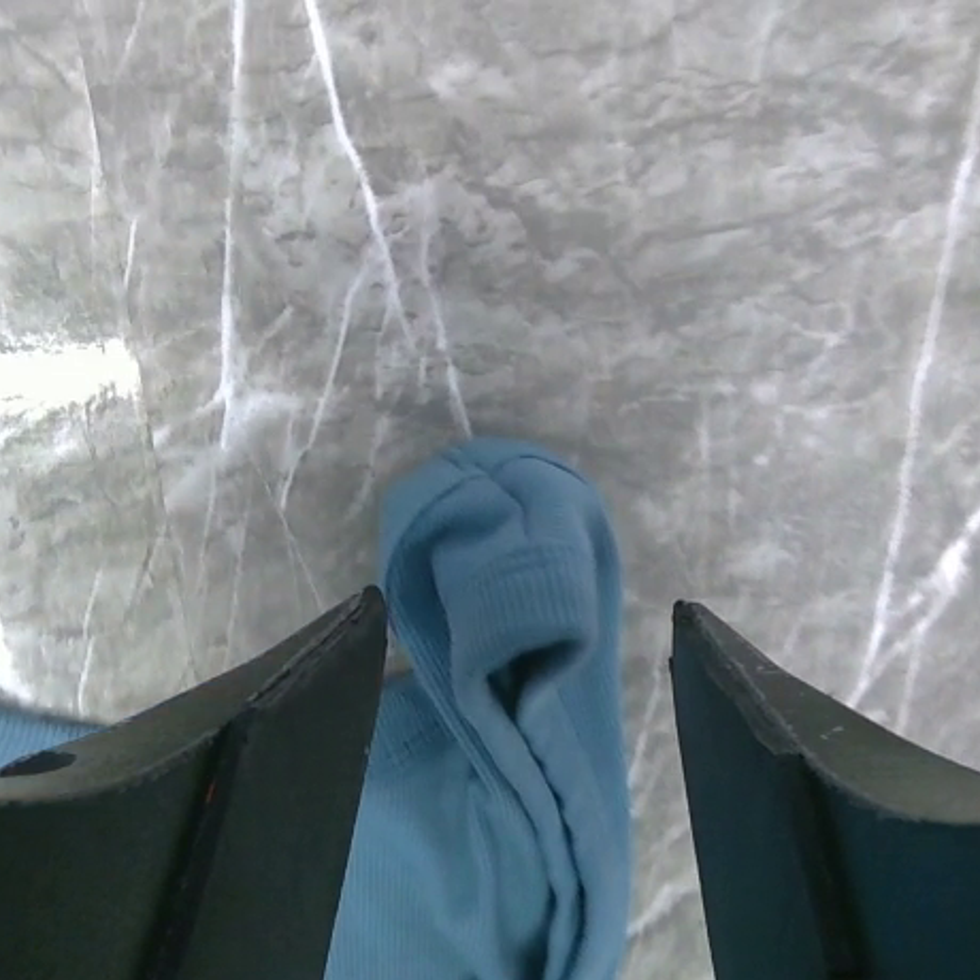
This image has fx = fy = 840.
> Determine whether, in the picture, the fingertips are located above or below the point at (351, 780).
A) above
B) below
A
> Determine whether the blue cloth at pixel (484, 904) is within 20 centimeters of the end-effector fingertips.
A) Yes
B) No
A
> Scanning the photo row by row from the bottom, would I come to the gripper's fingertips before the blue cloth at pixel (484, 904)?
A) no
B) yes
A
